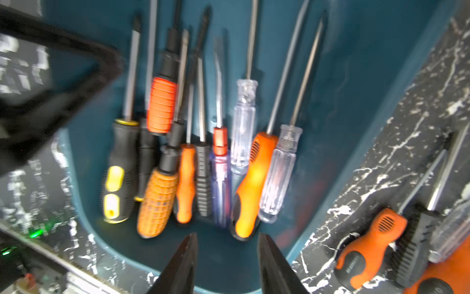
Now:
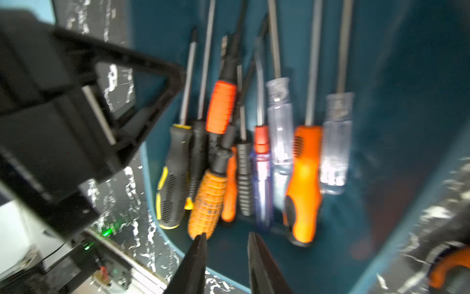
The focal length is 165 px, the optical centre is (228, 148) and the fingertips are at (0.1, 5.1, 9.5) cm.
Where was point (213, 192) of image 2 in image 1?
[160, 190]
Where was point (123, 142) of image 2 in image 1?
[21, 135]
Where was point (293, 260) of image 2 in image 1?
[232, 253]
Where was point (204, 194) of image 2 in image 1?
[152, 192]
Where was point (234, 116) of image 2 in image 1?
[182, 115]
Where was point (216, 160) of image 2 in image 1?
[163, 159]
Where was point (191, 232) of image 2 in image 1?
[141, 231]
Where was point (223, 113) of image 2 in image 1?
[163, 110]
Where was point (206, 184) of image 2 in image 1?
[154, 183]
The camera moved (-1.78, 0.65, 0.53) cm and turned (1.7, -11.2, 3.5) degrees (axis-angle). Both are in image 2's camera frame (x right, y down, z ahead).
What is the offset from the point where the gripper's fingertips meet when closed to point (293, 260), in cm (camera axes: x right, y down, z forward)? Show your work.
Same point in image 1: (232, 253)
Lens distortion: small
Corrected for the turn = (232, 253) rotated by (-1.7, 11.2, -3.5) degrees = (272, 262)
Shift in x = 272 - 293 = -21 px
Pixels from centre = 272 - 228 = 44 px
Depth = (focal length * move right - pixels from centre * move ahead) / shift = (165 * (-1.78) - 44 * 0.53) / (-21) = (-293.7 - 23.32) / (-21) = -317.02 / (-21) = 15.1 cm
Right of the camera: about 6.0 cm
Down from the camera: about 9.5 cm
Offset = (right, down, depth) - fingertips = (6.0, 9.5, 15.1) - (0.1, 5.1, 9.5) = (5.9, 4.4, 5.6) cm
If I closed now, would that point be between the fingertips? no
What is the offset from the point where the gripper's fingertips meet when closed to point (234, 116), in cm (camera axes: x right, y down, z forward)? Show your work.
Same point in image 1: (182, 115)
Lens distortion: small
Corrected for the turn = (182, 115) rotated by (-1.7, 11.2, -3.5) degrees = (214, 123)
Shift in x = 214 - 234 = -20 px
Pixels from centre = 214 - 228 = -14 px
Depth = (focal length * move right - pixels from centre * move ahead) / shift = (165 * (-1.78) - (-14) * 0.53) / (-20) = (-293.7 - (-7.42)) / (-20) = -286.28 / (-20) = 14.3 cm
Right of the camera = (x - centre x) * depth / focal length = (234 - 228) * 14.3 / 165 = 0.5 cm
Down from the camera = (y - centre y) * depth / focal length = (116 - 148) * 14.3 / 165 = -2.8 cm
Offset = (right, down, depth) - fingertips = (0.5, -2.8, 14.3) - (0.1, 5.1, 9.5) = (0.4, -7.9, 4.8) cm
If I closed now, would that point be between the fingertips? no
